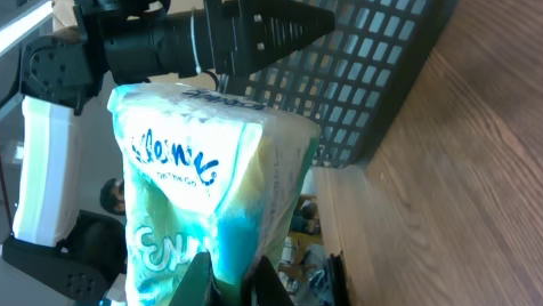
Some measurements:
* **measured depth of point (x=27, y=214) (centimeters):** 38.9
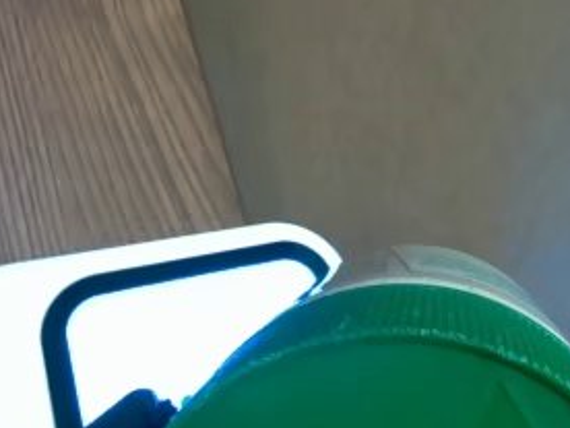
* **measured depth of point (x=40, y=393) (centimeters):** 18.3
